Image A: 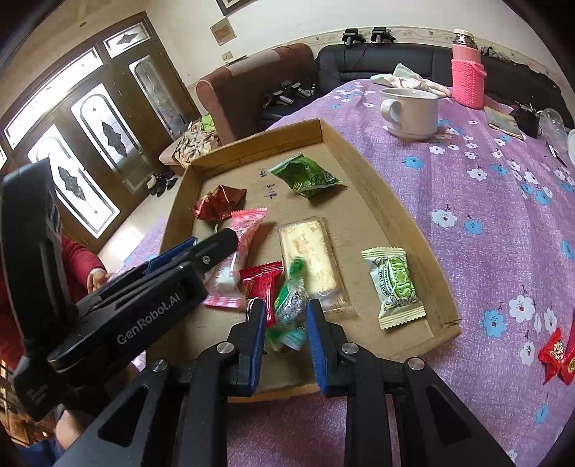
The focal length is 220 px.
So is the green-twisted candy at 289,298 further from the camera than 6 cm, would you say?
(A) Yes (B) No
A
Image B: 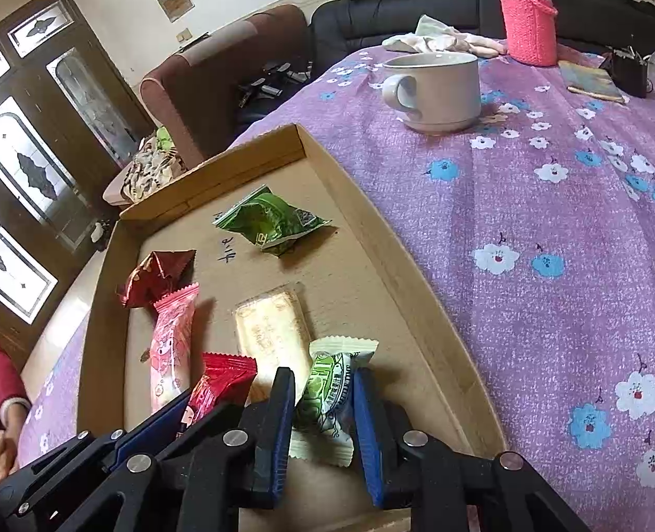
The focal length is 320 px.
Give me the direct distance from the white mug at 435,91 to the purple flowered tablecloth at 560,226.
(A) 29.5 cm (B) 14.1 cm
B
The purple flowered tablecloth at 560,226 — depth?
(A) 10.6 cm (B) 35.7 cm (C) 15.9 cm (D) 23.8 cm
C
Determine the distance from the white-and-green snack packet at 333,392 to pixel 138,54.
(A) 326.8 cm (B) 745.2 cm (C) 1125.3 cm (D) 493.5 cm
A
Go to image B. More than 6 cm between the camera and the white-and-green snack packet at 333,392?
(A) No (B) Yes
B
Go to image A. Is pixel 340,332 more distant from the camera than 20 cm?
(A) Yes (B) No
B
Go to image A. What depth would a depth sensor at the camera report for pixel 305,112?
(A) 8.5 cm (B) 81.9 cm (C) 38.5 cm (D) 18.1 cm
C
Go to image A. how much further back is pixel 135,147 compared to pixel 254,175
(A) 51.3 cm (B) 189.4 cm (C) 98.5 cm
B
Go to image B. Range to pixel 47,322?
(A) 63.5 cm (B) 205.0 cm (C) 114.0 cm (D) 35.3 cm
B
